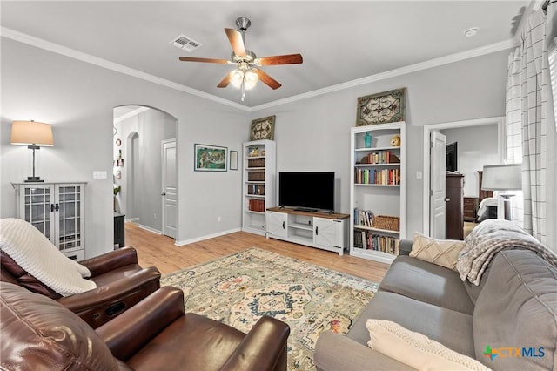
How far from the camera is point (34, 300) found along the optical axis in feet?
2.25

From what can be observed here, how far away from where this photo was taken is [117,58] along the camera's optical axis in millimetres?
3326

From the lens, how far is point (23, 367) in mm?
526

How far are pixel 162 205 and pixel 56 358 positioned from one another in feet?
17.1

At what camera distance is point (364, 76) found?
383 centimetres

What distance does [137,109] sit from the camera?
230 inches

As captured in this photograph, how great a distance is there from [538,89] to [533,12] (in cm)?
90

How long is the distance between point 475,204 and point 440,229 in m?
3.74

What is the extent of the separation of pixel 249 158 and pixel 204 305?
362 centimetres

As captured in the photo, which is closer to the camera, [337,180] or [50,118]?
[50,118]

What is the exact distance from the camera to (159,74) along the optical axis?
3.83 metres

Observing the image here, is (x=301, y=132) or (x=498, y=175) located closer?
(x=498, y=175)

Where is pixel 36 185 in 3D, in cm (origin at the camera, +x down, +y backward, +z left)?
(0, -264, 271)

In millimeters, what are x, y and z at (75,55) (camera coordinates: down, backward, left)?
(-1728, -3139, 2699)

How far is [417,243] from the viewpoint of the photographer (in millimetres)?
2289

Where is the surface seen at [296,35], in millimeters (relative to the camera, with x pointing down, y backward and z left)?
(-1737, -2734, -206)

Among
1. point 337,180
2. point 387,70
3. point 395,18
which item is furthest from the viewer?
point 337,180

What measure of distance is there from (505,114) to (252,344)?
147 inches

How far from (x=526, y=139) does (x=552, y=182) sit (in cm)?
54

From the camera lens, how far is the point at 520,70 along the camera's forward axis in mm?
2305

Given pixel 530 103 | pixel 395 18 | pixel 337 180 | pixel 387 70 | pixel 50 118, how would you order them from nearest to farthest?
pixel 530 103
pixel 395 18
pixel 50 118
pixel 387 70
pixel 337 180

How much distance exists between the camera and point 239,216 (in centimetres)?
556

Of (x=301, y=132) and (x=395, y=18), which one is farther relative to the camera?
(x=301, y=132)
